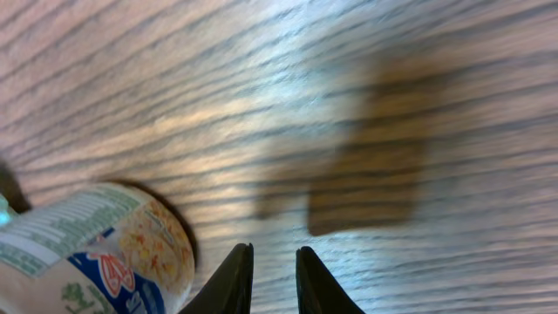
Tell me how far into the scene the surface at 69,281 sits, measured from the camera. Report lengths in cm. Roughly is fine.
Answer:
7 cm from the camera.
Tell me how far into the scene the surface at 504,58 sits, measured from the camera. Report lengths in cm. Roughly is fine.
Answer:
7 cm from the camera.
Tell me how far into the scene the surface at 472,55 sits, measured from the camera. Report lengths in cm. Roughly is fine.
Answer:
8 cm from the camera.
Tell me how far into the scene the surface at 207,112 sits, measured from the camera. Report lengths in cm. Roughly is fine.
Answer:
10 cm from the camera.
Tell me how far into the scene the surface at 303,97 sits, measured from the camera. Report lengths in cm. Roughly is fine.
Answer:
9 cm from the camera.
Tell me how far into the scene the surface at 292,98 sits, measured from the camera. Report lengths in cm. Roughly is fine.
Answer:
9 cm from the camera.
